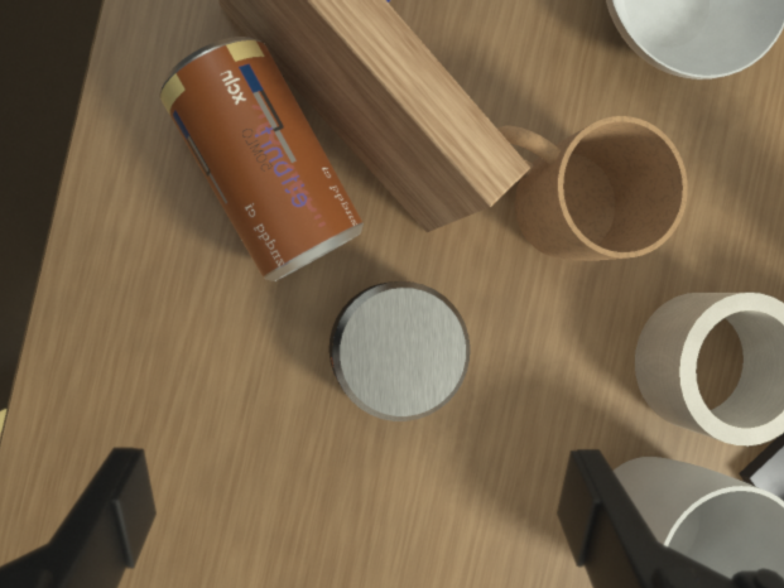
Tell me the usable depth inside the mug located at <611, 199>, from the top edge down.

6.7 cm

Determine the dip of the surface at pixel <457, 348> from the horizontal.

0°

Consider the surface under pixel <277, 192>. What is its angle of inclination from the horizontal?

8°

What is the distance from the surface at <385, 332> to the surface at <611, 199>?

18.9 cm

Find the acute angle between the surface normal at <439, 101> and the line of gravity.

0°

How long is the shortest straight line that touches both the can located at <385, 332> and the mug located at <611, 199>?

7.2 cm

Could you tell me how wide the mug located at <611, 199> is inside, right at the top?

7.5 cm

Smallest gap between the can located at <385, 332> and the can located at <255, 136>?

3.2 cm

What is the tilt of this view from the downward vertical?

11°

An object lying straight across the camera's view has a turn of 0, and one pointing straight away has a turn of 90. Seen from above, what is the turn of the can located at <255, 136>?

61°

